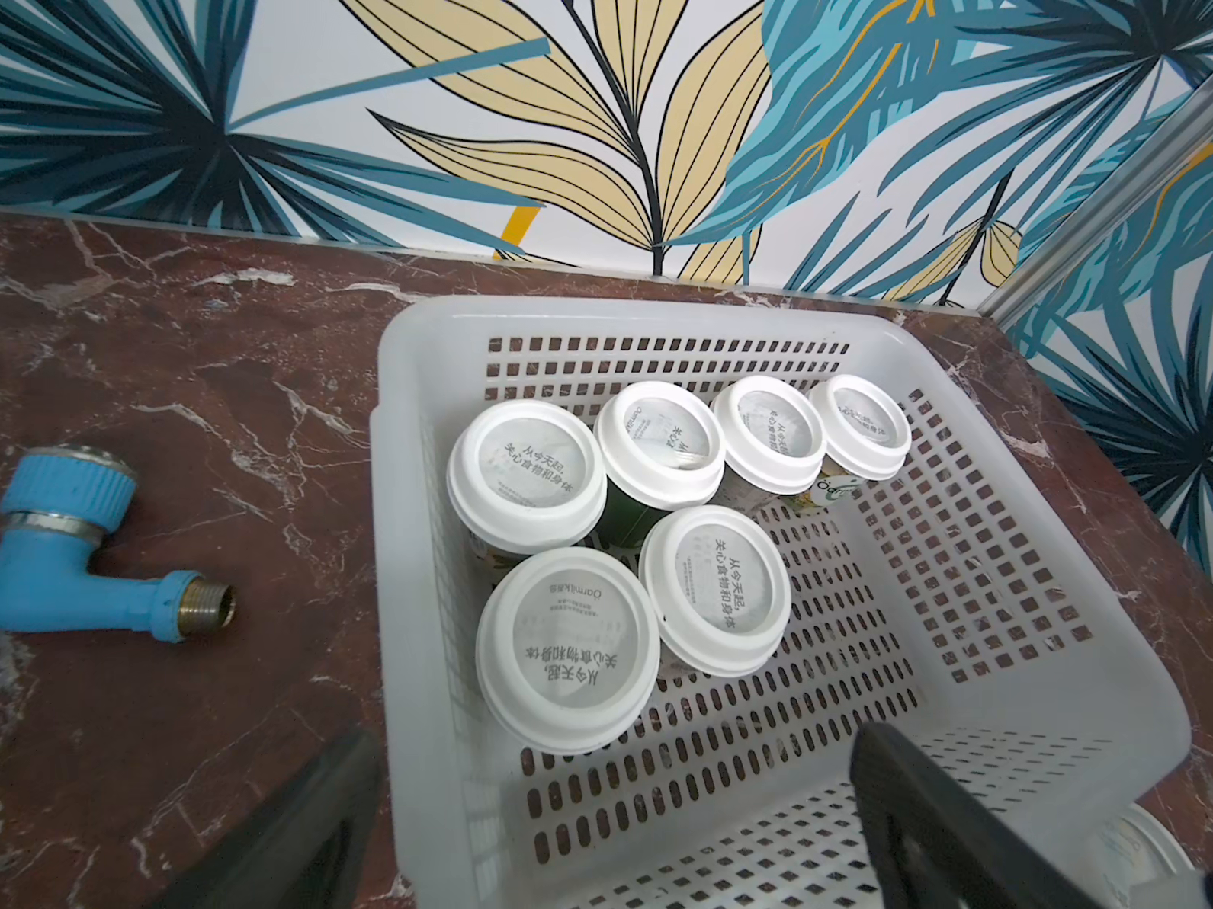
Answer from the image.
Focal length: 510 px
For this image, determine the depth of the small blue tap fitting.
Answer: 20.1 cm
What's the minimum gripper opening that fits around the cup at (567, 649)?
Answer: 6.8 cm
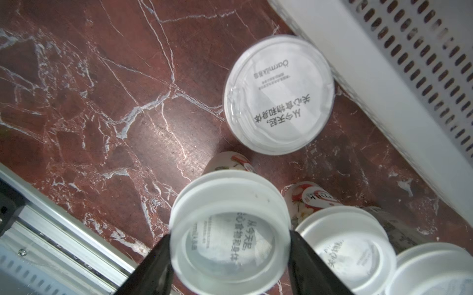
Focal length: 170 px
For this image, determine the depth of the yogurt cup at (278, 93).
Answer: 11.1 cm
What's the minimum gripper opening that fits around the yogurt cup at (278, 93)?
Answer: 7.2 cm
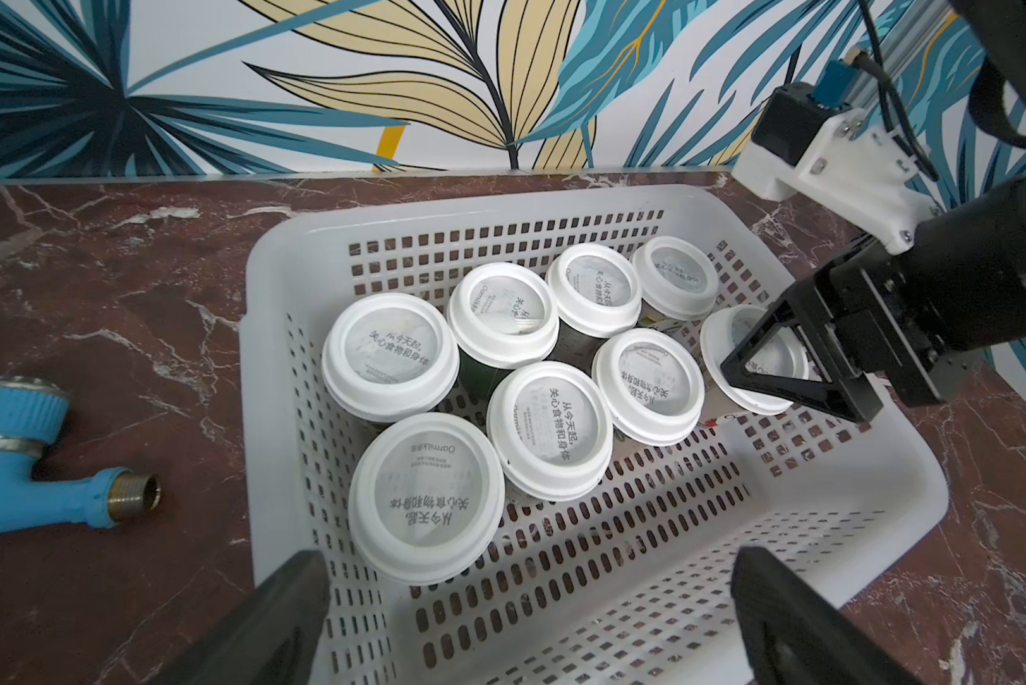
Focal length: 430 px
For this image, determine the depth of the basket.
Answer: 25.4 cm
